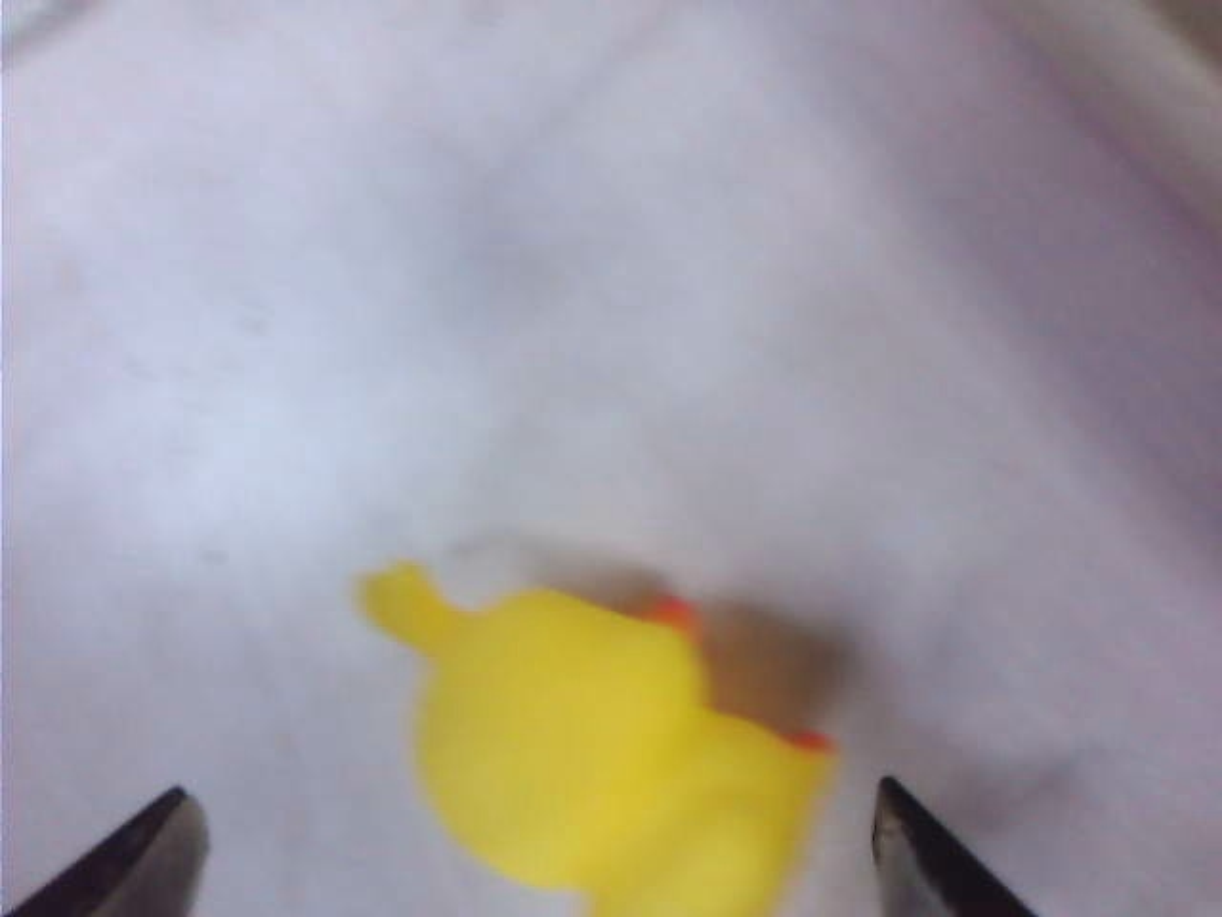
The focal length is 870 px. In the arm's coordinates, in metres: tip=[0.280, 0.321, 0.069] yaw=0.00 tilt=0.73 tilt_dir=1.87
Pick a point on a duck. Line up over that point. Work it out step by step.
Duck: at (590, 755)
Going straight down, the gripper lands at: (546, 790)
Offset right in the image ~ 0.005 m
Offset up in the image ~ 0.003 m
Image right, in the arm's axes = (cos(yaw), sin(yaw)) = (cos(0.00), sin(0.00)) = (1.000, 0.000)
Image up, in the arm's axes = (-sin(yaw), cos(yaw)) = (0.000, 1.000)
Move = offset right * image right + offset up * image up = 0.005 * (1.000, 0.000) + 0.003 * (0.000, 1.000) = (0.005, 0.003) m
Goal = tip + move = (0.280, 0.321) + (0.005, 0.003) = (0.285, 0.324) m
Length of the move = sqrt(0.005**2 + 0.003**2) = 0.006 m
Lined up to begin with (within 0.02 m)? 0.006 < 0.02, so yes
